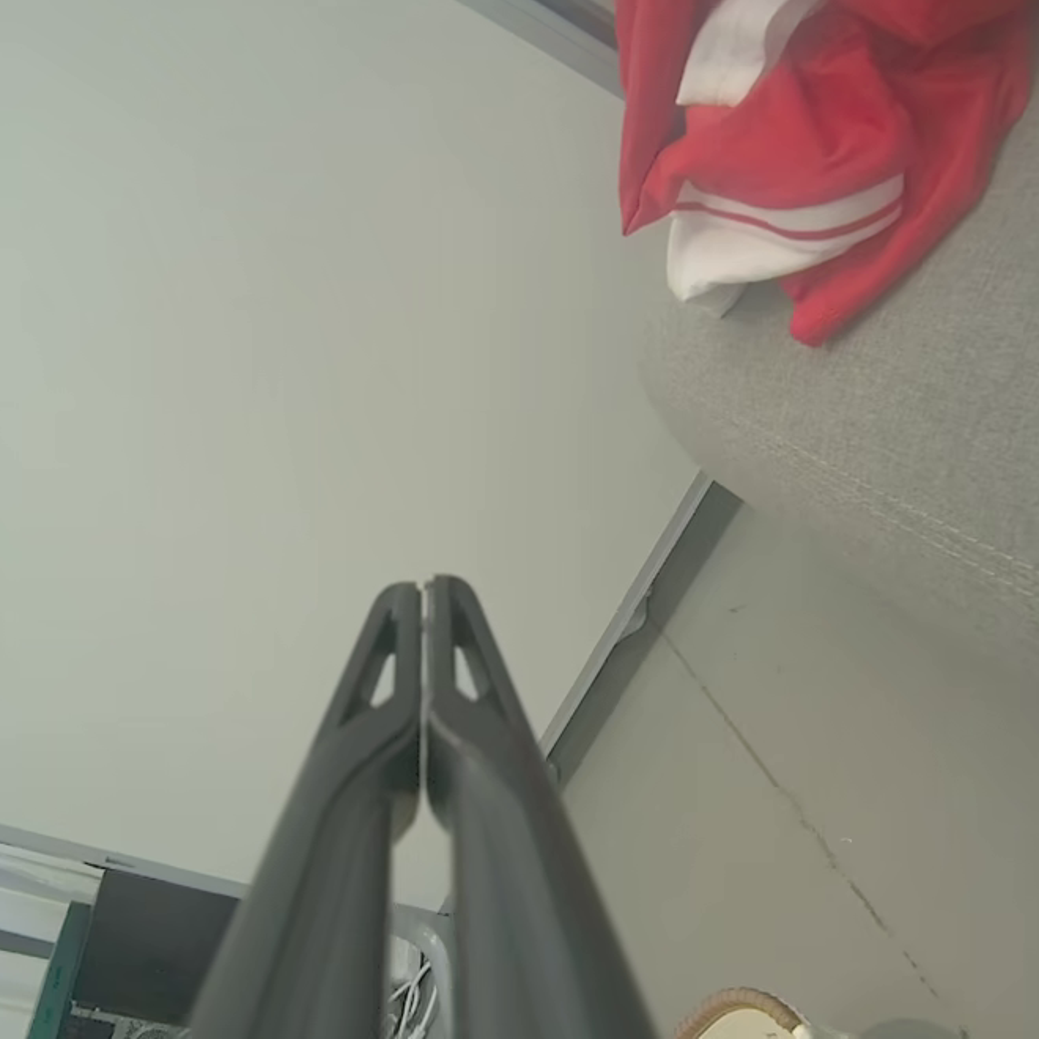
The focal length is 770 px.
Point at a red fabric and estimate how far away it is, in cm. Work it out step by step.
Location: (891, 96)
Endpoints: (624, 125), (1011, 125)
Size in the image = 1011 - 624 = 387 px
Physical size: about 13.1 cm
Depth = focal length * physical size / size in the image = 770 * 13.1 / 387 = 26.1 cm
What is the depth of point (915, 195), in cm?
24.4
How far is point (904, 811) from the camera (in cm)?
58.4
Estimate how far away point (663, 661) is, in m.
0.937
